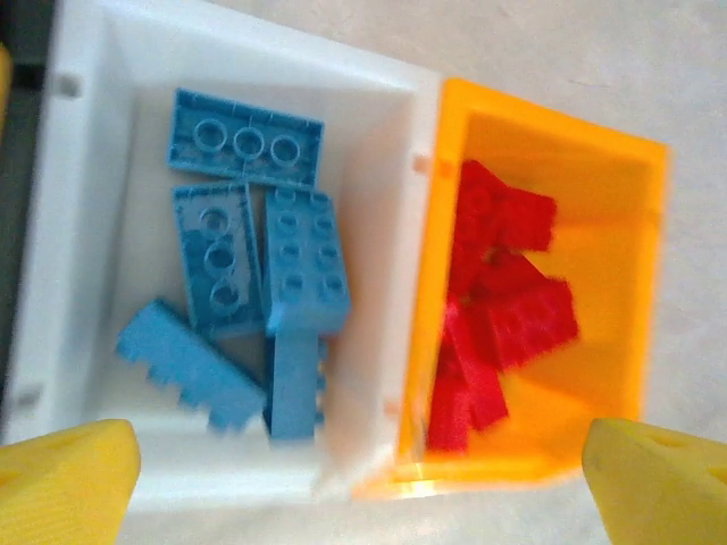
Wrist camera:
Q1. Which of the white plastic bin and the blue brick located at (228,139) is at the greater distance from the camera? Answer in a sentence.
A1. In terms of distance to the camera, between the white plastic bin and the blue brick located at (228,139) the larger belongs to the blue brick.

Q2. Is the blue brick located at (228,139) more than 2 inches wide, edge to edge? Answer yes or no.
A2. No

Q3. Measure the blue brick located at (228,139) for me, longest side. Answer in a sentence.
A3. A ruler laid along the blue brick located at (228,139) would read about 2.5 inches.

